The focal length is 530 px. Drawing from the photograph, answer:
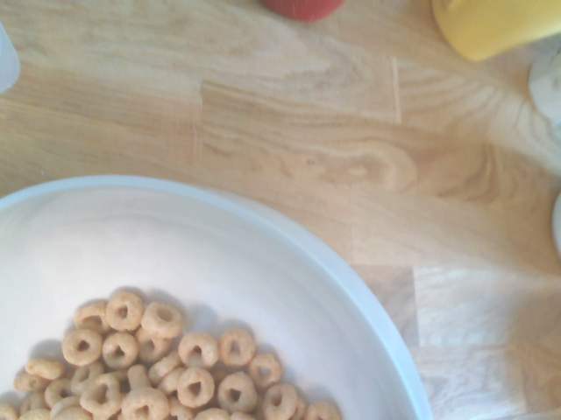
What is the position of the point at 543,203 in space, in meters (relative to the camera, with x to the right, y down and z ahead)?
(0.214, -0.001, 0.439)

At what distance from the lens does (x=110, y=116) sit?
0.881ft

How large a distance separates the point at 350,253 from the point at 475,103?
0.593 ft

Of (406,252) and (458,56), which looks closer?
(406,252)

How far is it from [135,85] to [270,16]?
0.344 feet

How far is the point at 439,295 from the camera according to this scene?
1.176 ft

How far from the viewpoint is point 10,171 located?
0.786 feet

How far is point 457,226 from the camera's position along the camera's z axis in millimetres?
381

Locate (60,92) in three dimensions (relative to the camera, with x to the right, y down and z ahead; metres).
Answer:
(-0.107, -0.055, 0.258)

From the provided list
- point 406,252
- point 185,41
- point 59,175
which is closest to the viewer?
point 59,175

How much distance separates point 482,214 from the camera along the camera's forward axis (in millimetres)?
398

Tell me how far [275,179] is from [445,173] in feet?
0.472

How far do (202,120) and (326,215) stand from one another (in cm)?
9.4

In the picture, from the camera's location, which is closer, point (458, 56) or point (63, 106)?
point (63, 106)

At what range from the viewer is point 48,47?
10.24 inches

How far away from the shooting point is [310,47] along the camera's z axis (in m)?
0.346

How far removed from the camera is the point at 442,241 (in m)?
0.370
